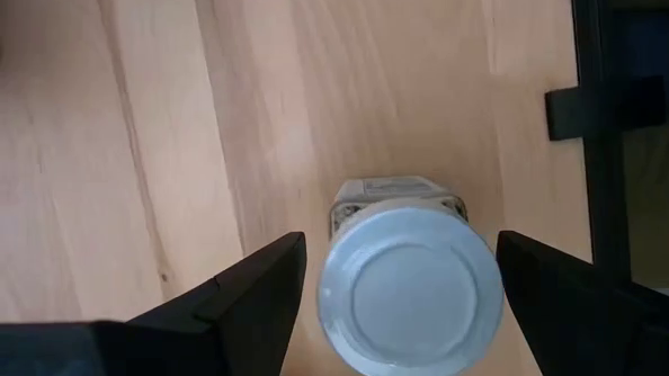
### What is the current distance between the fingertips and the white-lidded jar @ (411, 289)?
2.5 cm

